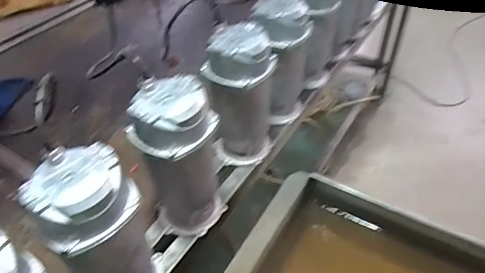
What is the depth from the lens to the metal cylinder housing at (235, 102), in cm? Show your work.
Edge pixels: (242, 21), (230, 165)
Actual size across the view ≈ 31.3 cm
Apparent size = √((242 - 230)² + (165 - 21)²) = 144 px
Focal length ≈ 390 px
Distance = focal length × actual size / apparent size = 390 × 31.3 / 144 = 84.8 cm
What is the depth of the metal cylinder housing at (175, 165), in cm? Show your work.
Edge pixels: (170, 76), (183, 236)
Actual size across the view ≈ 29.4 cm
Apparent size = √((183 - 170)² + (236 - 76)²) = 161 px
Distance = focal length × actual size / apparent size = 390 × 29.4 / 161 = 71.2 cm
